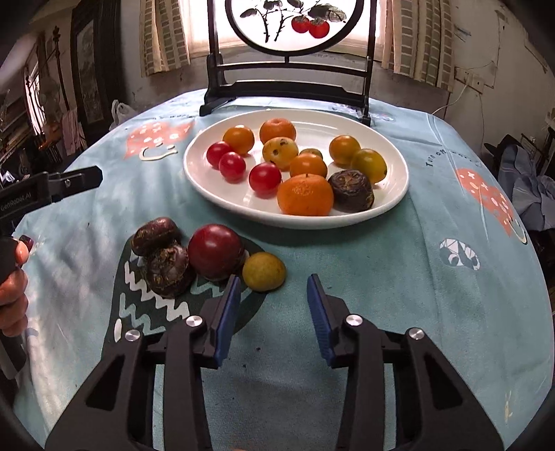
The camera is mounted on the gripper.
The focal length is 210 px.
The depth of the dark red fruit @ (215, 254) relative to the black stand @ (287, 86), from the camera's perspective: closer.
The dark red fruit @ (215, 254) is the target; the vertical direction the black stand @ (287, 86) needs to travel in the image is down.
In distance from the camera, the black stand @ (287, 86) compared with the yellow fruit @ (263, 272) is farther.
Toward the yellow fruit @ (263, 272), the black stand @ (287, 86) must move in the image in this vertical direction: down.
